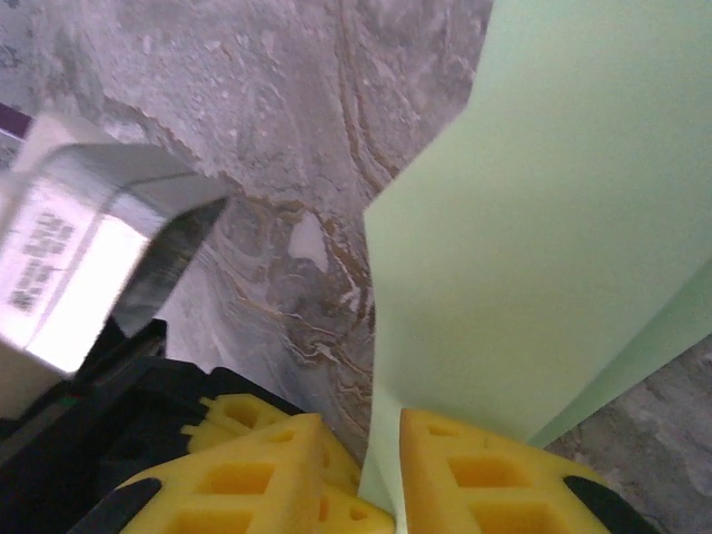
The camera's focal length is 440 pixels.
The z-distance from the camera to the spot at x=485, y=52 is 3.8in.
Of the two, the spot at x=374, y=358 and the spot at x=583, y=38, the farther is the spot at x=374, y=358.
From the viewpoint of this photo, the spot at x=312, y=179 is 5.7in away.
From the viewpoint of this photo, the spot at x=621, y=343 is 3.1in away.
